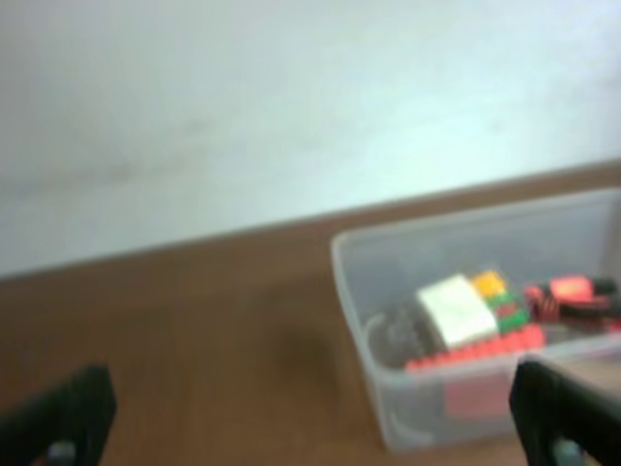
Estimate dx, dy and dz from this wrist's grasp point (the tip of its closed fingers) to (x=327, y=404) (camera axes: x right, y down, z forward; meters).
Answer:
(0.015, 0.116, 0.270)

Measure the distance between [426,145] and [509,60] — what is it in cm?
16.7

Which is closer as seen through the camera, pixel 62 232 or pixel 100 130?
pixel 100 130

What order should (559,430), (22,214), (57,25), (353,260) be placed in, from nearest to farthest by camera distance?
(559,430)
(353,260)
(57,25)
(22,214)

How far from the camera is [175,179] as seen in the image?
0.61m

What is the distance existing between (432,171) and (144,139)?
437 millimetres

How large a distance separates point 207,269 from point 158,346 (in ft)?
0.46

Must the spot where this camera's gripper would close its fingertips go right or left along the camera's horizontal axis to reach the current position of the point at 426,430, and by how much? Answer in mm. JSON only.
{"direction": "right", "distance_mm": 84}

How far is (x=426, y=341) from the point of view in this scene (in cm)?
39.6

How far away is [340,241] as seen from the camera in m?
0.41

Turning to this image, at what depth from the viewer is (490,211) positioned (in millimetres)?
418

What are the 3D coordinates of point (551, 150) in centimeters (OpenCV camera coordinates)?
(40.2, -13.7, 69.1)

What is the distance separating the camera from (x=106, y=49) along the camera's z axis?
1.723ft

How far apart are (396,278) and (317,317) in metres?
0.10

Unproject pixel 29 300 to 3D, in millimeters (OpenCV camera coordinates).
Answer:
(-379, 91, 566)

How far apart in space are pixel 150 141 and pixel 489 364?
50.9cm

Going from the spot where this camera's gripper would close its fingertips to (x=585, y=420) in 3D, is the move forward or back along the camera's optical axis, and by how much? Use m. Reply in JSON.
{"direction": "back", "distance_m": 0.026}

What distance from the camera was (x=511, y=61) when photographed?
0.61 meters

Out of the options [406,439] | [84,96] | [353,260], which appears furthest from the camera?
[84,96]

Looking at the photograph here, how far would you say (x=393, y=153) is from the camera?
649 millimetres

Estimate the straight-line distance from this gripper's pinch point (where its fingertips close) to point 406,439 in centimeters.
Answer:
25.8

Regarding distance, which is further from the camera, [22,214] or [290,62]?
[22,214]

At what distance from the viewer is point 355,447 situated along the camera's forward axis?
0.33 metres

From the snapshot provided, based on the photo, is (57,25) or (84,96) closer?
(57,25)

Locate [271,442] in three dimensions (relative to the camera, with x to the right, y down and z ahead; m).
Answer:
(-0.032, 0.170, 0.341)

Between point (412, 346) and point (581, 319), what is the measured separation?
0.16 meters

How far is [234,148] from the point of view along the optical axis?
60.6cm
